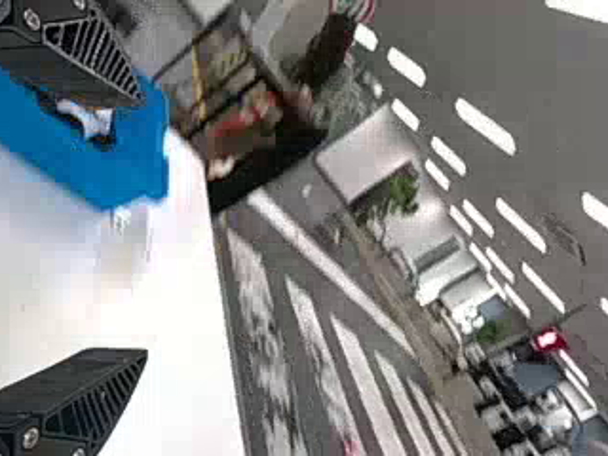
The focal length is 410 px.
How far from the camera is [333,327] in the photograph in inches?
143.07

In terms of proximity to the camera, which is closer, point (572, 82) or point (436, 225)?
point (572, 82)

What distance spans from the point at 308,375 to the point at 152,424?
2.40m

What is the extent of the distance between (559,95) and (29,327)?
3829mm

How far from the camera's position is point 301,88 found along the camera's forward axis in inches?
79.44

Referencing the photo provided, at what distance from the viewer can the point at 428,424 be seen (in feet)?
13.89

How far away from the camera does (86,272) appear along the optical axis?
0.40 metres

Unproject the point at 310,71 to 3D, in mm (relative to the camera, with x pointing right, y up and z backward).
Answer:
(34, 822, -2158)

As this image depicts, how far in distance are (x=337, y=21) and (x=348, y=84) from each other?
1.037 feet

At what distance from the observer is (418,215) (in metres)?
6.46

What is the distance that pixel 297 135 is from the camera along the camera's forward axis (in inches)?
88.13

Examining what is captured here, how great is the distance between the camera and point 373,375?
12.251 feet

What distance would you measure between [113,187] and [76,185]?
0.126 ft

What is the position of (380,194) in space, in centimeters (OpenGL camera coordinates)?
(119.8, 52.0, -647.8)

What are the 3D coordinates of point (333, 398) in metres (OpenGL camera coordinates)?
(0.194, -1.127, -2.733)

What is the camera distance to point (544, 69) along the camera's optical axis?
3.21 m

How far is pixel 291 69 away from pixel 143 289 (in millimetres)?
1996

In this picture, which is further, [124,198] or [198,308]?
[198,308]

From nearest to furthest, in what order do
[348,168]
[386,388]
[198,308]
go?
[198,308]
[386,388]
[348,168]

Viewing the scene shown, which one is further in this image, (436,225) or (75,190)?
(436,225)

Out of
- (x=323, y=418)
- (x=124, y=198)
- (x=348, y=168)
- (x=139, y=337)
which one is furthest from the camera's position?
(x=348, y=168)

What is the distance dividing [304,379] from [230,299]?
695mm

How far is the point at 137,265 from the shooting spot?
47.8 cm
